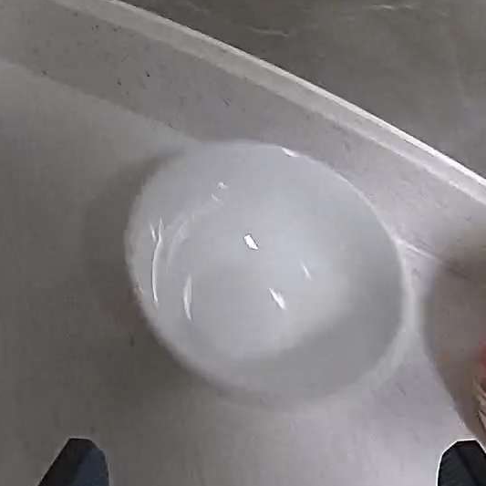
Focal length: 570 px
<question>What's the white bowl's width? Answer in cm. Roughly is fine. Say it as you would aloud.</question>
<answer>twelve centimetres</answer>
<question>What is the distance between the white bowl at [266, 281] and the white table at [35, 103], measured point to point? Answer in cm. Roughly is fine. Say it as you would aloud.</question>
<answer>nineteen centimetres</answer>
